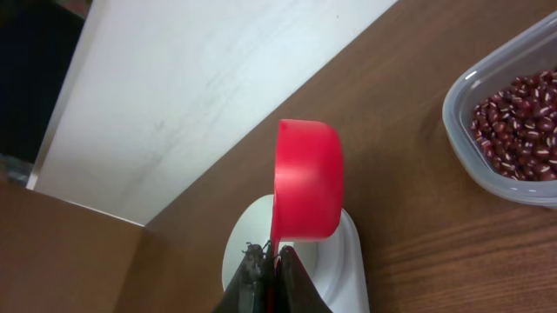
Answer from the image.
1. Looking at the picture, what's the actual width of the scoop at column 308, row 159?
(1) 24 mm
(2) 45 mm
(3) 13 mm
1
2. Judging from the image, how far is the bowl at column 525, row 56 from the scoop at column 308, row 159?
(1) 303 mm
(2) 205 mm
2
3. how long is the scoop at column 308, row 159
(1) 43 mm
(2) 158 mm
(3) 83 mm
1
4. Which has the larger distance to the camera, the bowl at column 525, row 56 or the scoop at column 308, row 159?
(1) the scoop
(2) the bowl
2
